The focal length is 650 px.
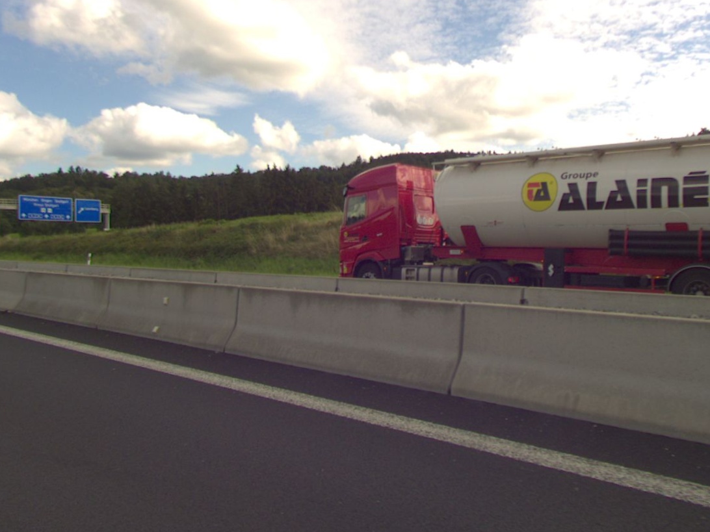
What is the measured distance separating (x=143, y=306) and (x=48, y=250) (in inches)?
2295

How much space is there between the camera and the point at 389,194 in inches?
725

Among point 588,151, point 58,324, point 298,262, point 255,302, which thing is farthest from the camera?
point 298,262

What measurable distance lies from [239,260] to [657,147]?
3039 cm

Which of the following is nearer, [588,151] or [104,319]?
[104,319]

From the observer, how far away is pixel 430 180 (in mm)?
17071

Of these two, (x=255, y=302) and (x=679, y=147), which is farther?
(x=679, y=147)

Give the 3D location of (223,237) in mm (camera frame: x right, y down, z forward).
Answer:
(-8849, -1942, 44915)

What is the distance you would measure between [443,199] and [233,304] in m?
9.40

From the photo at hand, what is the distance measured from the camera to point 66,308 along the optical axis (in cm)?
1176

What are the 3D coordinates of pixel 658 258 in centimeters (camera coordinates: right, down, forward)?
(649, -15, 1344)

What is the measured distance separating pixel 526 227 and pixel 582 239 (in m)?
1.34

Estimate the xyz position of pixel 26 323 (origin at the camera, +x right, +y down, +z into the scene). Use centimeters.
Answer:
(-573, 96, 1193)

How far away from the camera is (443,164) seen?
55.1ft

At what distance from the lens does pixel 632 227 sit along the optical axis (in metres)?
13.5

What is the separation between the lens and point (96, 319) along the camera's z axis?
10.9m

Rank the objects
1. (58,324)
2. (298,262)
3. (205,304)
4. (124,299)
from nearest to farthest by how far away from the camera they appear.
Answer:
(205,304), (124,299), (58,324), (298,262)

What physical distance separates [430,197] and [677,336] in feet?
41.6

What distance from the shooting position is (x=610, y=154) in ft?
46.1

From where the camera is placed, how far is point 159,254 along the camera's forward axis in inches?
1888

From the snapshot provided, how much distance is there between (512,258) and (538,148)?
2.71 m

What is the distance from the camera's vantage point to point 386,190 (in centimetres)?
1792

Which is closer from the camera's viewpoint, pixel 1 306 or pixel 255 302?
pixel 255 302
